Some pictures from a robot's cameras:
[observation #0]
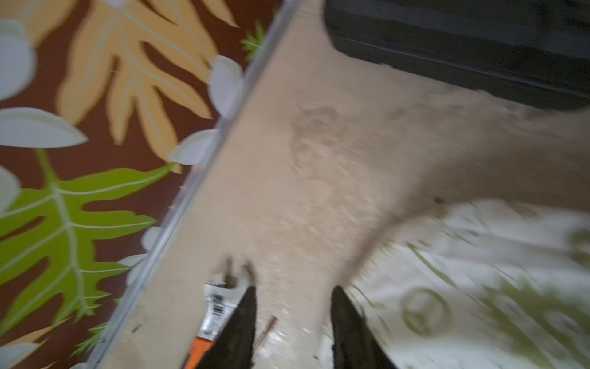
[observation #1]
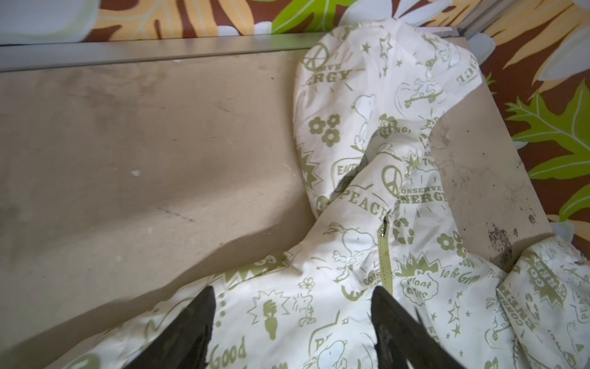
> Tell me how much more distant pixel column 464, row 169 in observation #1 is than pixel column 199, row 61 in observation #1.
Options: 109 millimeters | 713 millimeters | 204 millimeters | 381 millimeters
109 millimeters
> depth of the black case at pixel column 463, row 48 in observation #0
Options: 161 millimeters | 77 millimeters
161 millimeters
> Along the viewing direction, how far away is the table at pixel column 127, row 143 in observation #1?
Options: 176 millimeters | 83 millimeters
176 millimeters
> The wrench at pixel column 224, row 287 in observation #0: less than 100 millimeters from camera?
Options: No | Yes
No
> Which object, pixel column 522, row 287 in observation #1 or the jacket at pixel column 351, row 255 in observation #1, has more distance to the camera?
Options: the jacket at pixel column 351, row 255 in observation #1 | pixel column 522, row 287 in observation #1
pixel column 522, row 287 in observation #1
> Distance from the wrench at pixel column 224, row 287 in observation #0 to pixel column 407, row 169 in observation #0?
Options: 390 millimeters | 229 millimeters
229 millimeters
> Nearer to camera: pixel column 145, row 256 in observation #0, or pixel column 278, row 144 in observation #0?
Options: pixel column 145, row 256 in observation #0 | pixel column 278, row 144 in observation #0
pixel column 278, row 144 in observation #0
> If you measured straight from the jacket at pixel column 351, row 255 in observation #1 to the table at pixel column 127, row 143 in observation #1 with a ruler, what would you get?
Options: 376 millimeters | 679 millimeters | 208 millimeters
208 millimeters
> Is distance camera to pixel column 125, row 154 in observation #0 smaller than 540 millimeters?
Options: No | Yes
Yes
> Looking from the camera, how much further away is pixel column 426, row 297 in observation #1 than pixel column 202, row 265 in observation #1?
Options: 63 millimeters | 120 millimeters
63 millimeters
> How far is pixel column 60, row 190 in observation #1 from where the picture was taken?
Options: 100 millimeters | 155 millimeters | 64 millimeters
155 millimeters
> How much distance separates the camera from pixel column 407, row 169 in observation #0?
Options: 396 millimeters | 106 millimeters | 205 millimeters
205 millimeters
